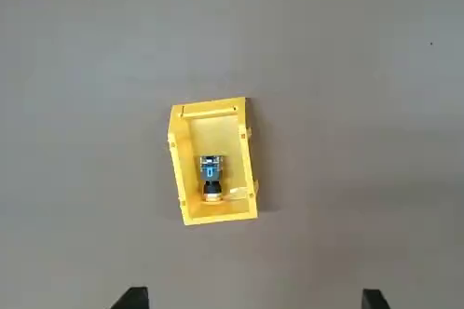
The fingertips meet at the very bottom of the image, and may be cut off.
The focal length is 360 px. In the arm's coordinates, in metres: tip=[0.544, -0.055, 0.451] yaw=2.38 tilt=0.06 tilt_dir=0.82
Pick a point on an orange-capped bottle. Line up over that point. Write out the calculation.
Orange-capped bottle: at (210, 178)
Going straight down, the gripper lands at: (275, 156)
Gap right in the image ~ -0.102 m
Gap up in the image ~ -0.028 m
Image right, in the arm's axes = (cos(yaw), sin(yaw)) = (cos(2.38), sin(2.38)) = (-0.724, 0.690)
Image up, in the arm's axes = (-sin(yaw), cos(yaw)) = (-0.690, -0.724)
Move = gap right * image right + gap up * image up = -0.102 * (-0.724, 0.690) + (-0.028) * (-0.690, -0.724) = (0.093, -0.050) m
New position = tip + move = (0.544, -0.055) + (0.093, -0.050) = (0.637, -0.105) m
Distance to move = sqrt(0.093**2 + (-0.050)**2) = 0.106 m
Lined up already (within 0.02 m)? 0.106 >= 0.02, so no
